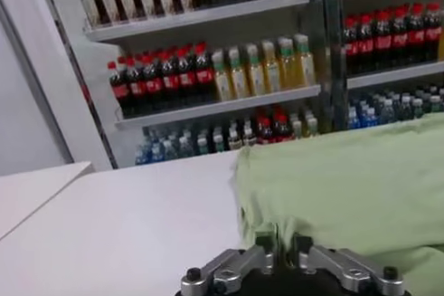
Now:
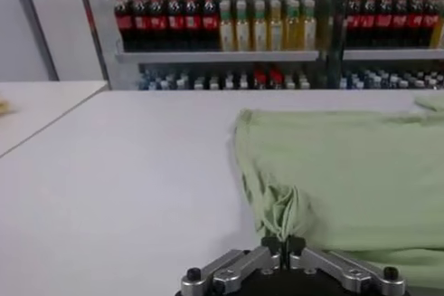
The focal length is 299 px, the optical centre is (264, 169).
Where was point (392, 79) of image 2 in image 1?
[404, 99]
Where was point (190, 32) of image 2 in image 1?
[185, 88]
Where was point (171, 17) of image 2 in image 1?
[165, 78]
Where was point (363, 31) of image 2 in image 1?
[363, 56]
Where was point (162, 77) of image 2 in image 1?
[165, 137]
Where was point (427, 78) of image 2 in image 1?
[442, 91]
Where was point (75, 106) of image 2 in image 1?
[46, 201]
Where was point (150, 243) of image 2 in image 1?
out of view
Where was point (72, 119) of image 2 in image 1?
[36, 223]
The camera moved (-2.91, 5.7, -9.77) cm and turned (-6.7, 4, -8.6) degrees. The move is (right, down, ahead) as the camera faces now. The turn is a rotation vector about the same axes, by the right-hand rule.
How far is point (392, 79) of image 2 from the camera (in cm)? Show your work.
Same point in image 1: (404, 99)
Lens distortion: small
Without the rotation = (404, 99) rotated by (6.7, -4, 8.6) degrees = (395, 84)
Disparity in y = 84 - 79 = 5 px, too small to triangulate
Depth ≈ 143.2 cm
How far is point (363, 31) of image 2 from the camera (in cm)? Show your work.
Same point in image 1: (363, 56)
Lens distortion: small
Without the rotation = (363, 56) rotated by (6.7, -4, 8.6) degrees = (363, 33)
Disparity in y = 33 - 31 = 2 px, too small to triangulate
Depth ≈ 132.8 cm
